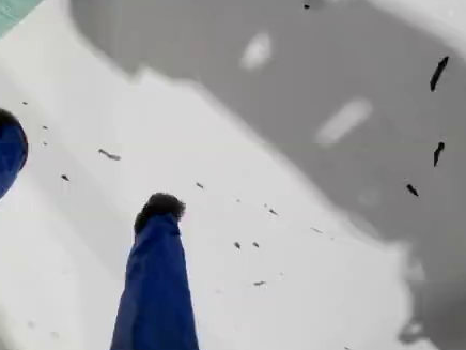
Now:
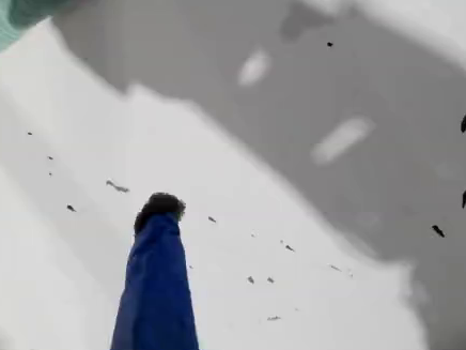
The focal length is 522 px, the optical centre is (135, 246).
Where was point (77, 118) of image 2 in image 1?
[71, 87]
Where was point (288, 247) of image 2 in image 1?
[271, 211]
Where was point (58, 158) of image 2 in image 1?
[53, 129]
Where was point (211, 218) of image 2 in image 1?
[198, 184]
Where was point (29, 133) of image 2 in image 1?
[24, 102]
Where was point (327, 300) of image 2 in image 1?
[310, 263]
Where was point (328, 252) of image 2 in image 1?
[310, 215]
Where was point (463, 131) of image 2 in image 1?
[432, 89]
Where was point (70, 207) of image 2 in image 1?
[64, 176]
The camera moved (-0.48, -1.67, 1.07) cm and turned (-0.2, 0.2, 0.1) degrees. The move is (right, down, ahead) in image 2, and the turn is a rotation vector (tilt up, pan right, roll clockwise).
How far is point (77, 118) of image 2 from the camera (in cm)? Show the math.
Match in image 1: (71, 87)
Lens distortion: small
Corrected for the turn = (71, 87) rotated by (0.2, -0.2, -0.1) degrees = (69, 85)
Disparity in y = 85 - 118 = -33 px
Pixels from centre = 85 - 246 = -161 px
Depth = (focal length * move down - pixels from centre * move ahead) / disparity = (522 * (-1.67) - (-161) * 1.07) / (-33) = (-871.74 - (-172.27)) / (-33) = -699.47 / (-33) = 21.2 cm
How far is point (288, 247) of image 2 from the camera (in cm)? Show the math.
Match in image 1: (271, 211)
Lens distortion: small
Corrected for the turn = (271, 211) rotated by (0.2, -0.2, -0.1) degrees = (269, 209)
Disparity in y = 209 - 247 = -38 px
Pixels from centre = 209 - 246 = -37 px
Depth = (focal length * move down - pixels from centre * move ahead) / disparity = (522 * (-1.67) - (-37) * 1.07) / (-38) = (-871.74 - (-39.59)) / (-38) = -832.15 / (-38) = 21.9 cm
